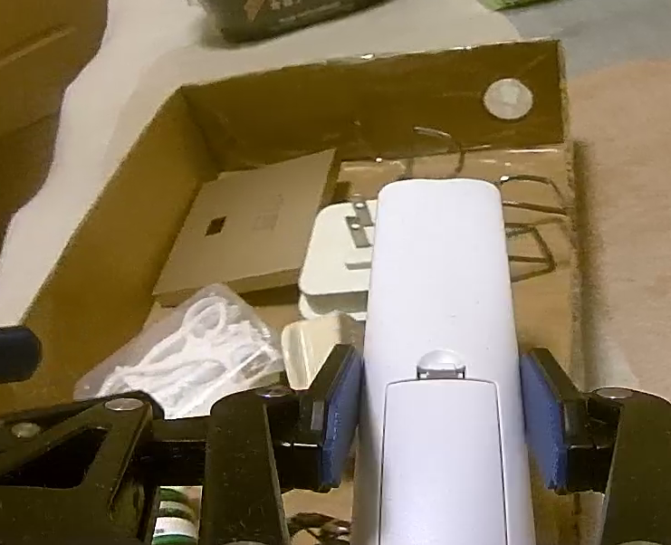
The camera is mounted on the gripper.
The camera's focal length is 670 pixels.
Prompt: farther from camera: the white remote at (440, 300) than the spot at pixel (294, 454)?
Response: Yes.

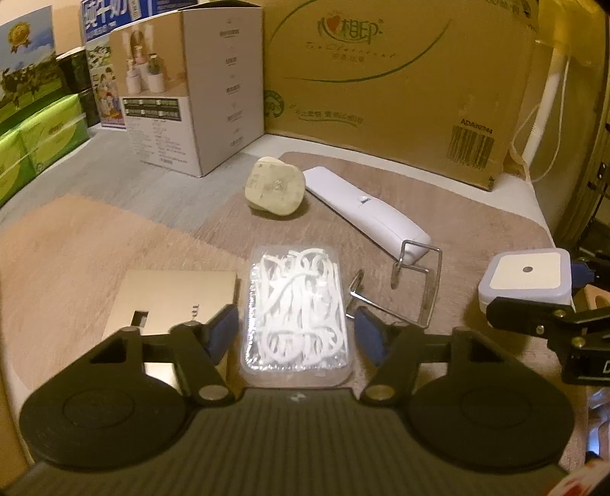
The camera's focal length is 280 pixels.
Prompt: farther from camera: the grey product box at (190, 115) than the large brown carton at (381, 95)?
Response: No.

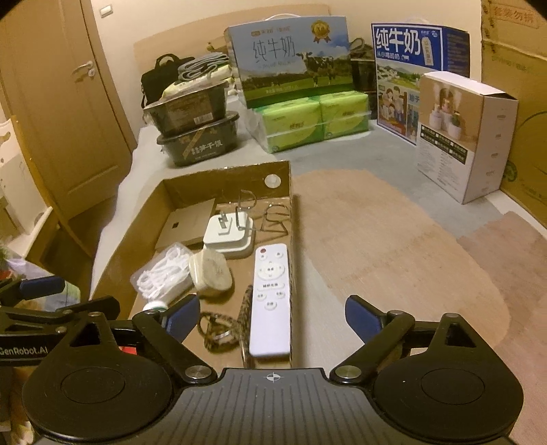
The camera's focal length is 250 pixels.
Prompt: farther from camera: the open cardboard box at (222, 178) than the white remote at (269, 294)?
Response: Yes.

